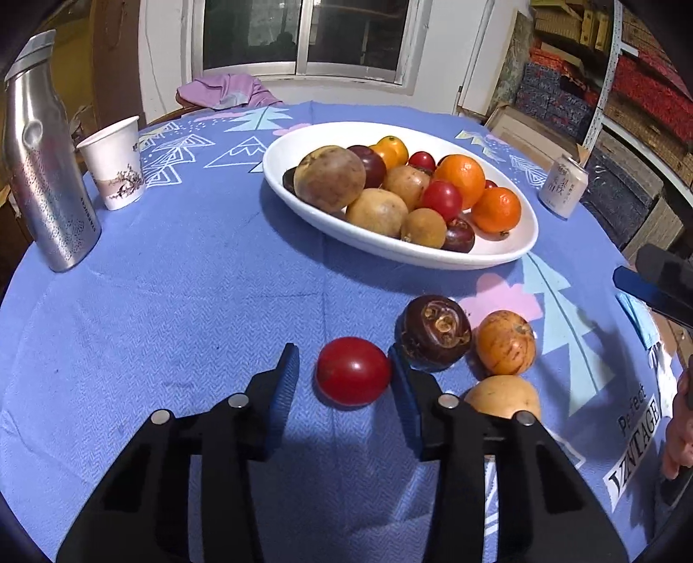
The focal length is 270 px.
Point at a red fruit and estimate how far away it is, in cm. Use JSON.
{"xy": [422, 161], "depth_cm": 23.7}
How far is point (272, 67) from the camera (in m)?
0.974
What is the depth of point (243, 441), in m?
0.062
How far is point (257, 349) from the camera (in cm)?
12.9
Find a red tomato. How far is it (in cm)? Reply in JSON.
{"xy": [352, 372], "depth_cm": 10.0}
